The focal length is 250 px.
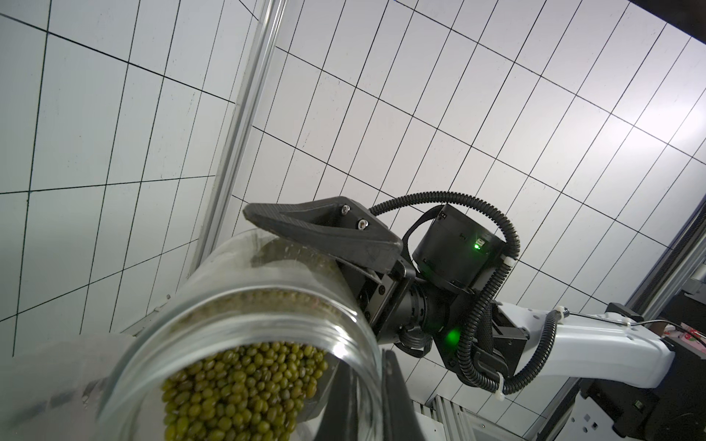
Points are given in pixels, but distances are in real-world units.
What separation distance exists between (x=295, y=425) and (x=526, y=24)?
26.06 inches

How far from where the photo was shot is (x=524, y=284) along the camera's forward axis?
59.0 cm

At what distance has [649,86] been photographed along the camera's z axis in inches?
19.12

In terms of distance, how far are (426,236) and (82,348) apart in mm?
268

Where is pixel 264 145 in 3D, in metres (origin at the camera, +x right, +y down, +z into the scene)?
(-0.232, -0.164, 0.570)

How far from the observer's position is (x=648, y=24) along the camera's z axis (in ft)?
1.512

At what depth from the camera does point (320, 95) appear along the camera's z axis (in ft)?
1.757

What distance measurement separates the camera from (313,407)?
0.391 feet

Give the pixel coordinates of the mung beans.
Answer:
(243, 385)

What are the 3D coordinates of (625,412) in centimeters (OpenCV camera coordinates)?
(31.1, 21.4, 29.6)

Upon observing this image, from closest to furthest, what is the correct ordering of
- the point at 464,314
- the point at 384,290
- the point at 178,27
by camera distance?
1. the point at 384,290
2. the point at 464,314
3. the point at 178,27

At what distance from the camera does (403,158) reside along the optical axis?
549 mm

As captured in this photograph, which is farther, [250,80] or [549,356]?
[250,80]

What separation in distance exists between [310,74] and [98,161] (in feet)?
1.247

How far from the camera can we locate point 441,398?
676 millimetres

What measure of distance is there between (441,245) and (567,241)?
521 mm

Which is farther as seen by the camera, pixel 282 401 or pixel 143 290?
pixel 143 290

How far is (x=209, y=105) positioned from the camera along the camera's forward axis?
46.5cm
